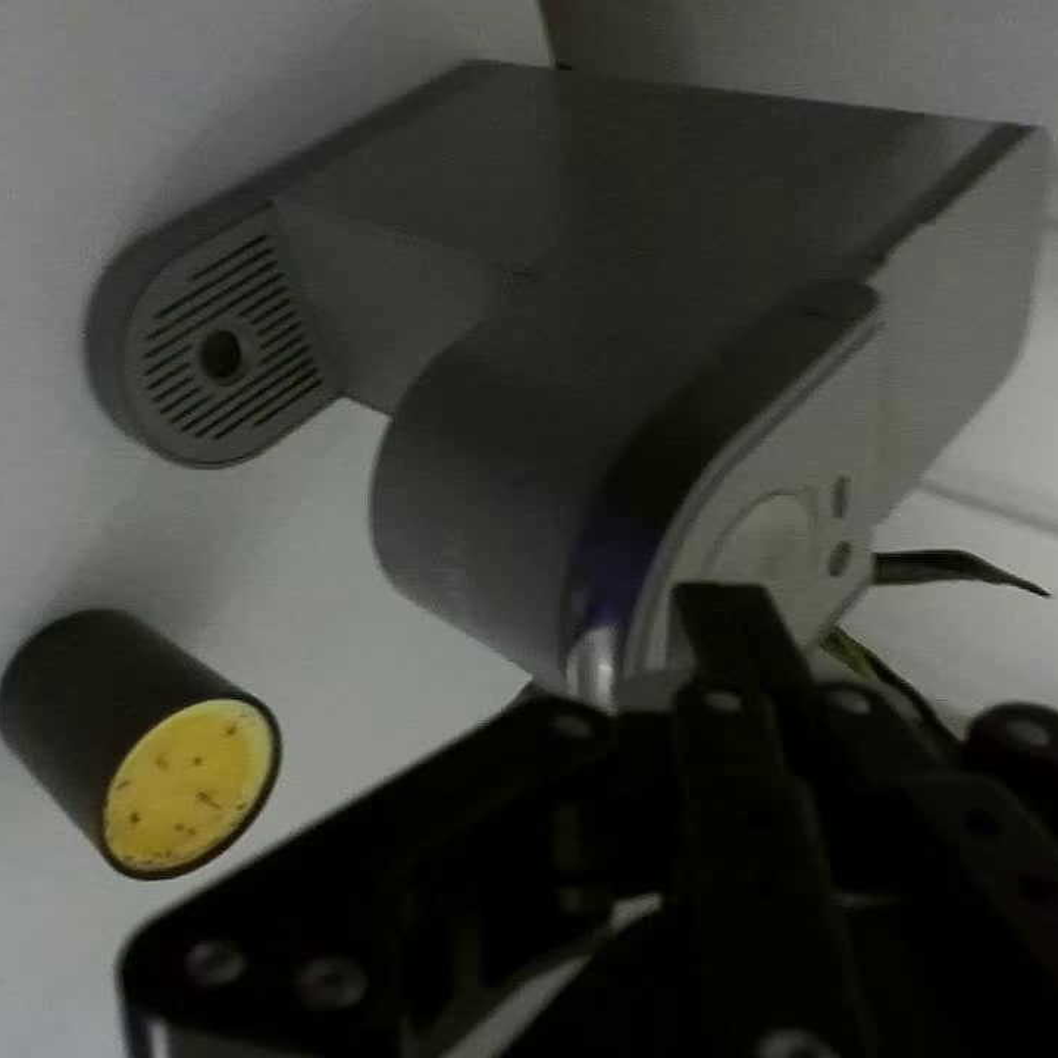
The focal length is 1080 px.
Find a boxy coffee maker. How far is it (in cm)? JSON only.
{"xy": [612, 294], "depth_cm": 36.6}
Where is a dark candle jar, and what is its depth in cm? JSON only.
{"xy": [109, 711], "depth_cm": 43.5}
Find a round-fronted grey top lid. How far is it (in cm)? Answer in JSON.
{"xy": [770, 531], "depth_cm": 33.4}
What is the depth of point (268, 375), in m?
0.477
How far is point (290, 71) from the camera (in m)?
0.462
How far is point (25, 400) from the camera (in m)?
0.429
